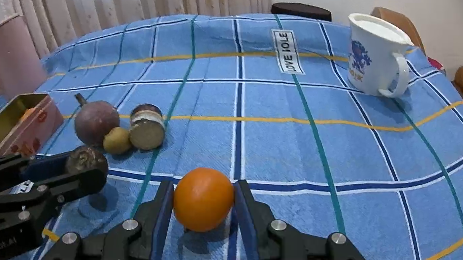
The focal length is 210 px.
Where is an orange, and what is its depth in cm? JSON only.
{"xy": [204, 194], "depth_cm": 10.7}
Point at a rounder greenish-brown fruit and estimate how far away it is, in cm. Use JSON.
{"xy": [116, 142], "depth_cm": 18.1}
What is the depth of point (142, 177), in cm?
17.0
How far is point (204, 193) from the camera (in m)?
0.107
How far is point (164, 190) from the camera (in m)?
0.106
